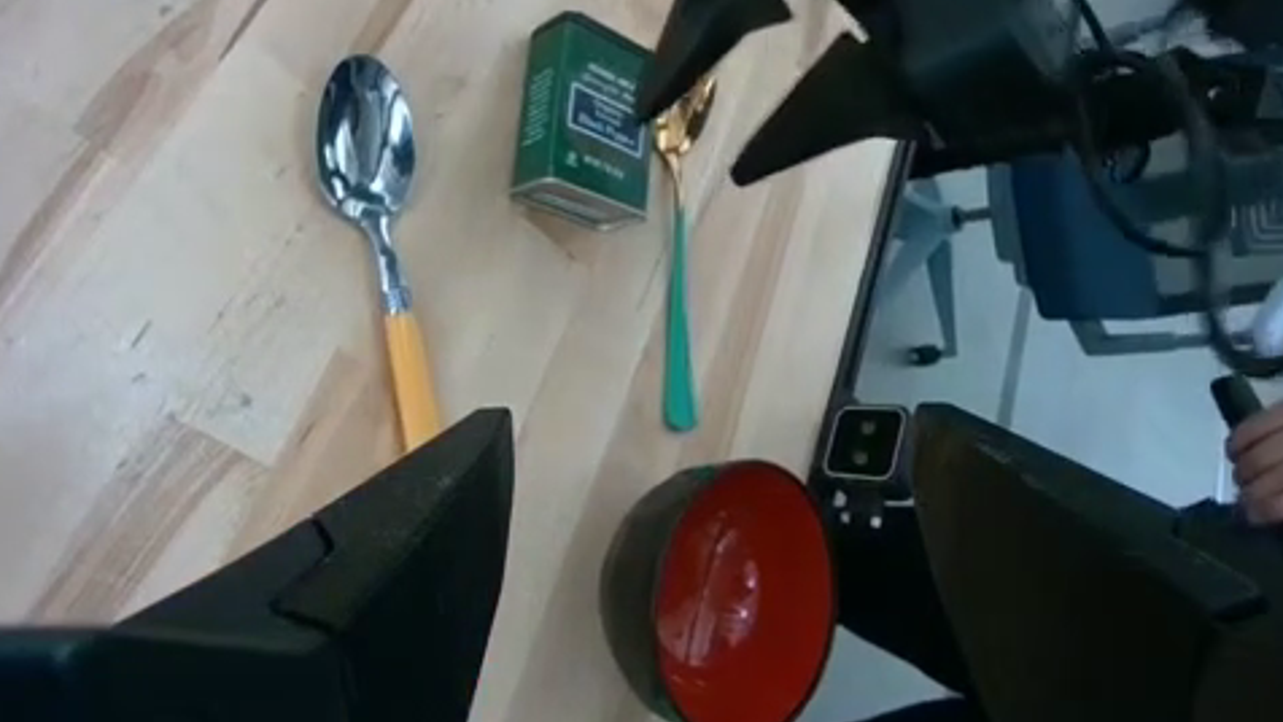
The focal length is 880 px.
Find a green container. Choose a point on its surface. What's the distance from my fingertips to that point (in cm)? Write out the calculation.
Where the fingertips would meet: at (716, 441), depth ≈ 11.0 cm
Green container: at (583, 157), depth ≈ 37.4 cm
Forward = object depth − fingertip depth = 37.4 − 11.0 = 26.4 cm
Right of the fingertips ≈ -3.2 cm
Down from the fingertips ≈ -7.5 cm
Straight-line distance = √(forward² + right² + down²) = √(26.4² + (-3.2)² + (-7.5)²) = 27.6 cm
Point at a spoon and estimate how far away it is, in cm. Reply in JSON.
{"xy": [367, 154], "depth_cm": 32.2}
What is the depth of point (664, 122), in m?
0.443
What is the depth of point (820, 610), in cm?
39.3
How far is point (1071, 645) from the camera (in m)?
0.074
